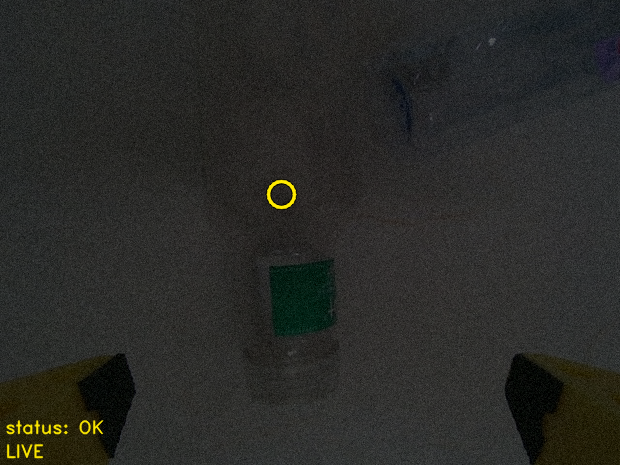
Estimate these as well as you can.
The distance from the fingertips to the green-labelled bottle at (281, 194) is 66 mm.
